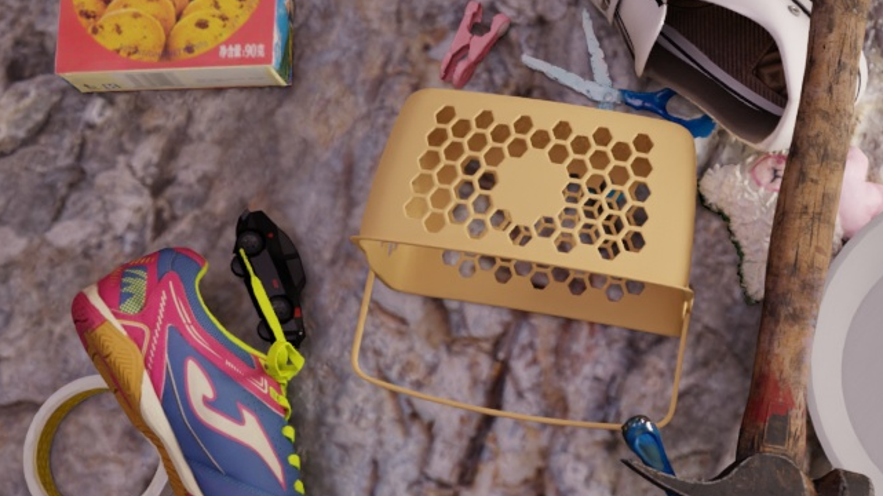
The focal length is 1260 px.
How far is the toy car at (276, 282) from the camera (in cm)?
76.4
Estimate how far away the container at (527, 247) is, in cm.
70.3
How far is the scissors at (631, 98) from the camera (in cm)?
78.1
